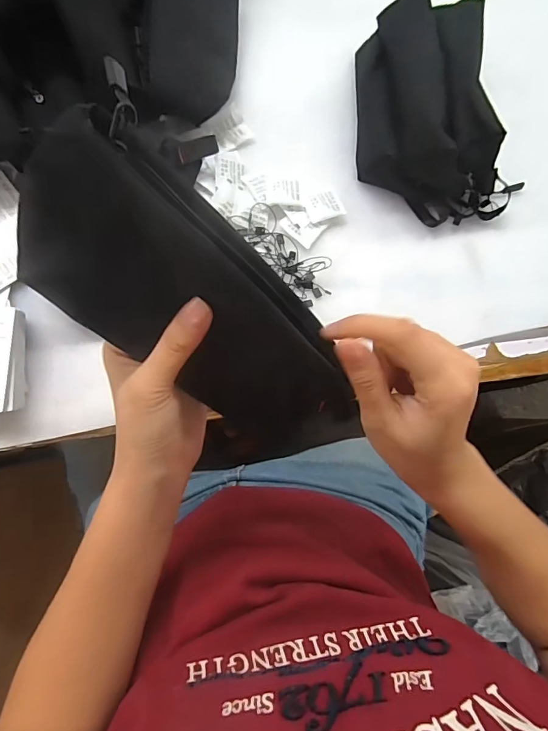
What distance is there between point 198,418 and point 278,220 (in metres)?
0.252

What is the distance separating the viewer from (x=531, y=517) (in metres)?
0.310

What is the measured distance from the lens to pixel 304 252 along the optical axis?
1.449 feet

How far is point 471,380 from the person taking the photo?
0.221m

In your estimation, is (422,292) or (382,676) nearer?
(382,676)

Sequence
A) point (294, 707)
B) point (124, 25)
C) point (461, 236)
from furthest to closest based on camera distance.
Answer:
point (461, 236)
point (124, 25)
point (294, 707)

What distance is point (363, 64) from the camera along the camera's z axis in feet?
1.478

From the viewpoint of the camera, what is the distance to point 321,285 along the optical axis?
1.438ft

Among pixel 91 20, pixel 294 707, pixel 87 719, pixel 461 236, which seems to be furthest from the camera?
pixel 461 236

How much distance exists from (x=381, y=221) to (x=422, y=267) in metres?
0.067

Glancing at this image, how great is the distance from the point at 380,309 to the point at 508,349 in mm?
148

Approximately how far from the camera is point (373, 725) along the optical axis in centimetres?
19.9

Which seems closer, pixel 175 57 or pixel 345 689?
pixel 345 689

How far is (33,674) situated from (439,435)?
0.296 meters

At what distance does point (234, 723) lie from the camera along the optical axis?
0.654 ft

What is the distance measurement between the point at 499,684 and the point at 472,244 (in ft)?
1.337

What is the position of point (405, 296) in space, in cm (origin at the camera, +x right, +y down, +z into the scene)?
(14.1, -7.4, 45.6)

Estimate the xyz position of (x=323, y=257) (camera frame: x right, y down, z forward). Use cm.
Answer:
(5.0, -11.0, 43.3)

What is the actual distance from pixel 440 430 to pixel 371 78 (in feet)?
1.296

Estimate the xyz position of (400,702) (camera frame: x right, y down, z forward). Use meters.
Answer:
(0.063, 0.167, 0.209)

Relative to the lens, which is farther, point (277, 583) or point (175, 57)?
point (175, 57)

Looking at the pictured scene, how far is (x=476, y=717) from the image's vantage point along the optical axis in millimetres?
201

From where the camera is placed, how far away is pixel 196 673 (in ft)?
0.861
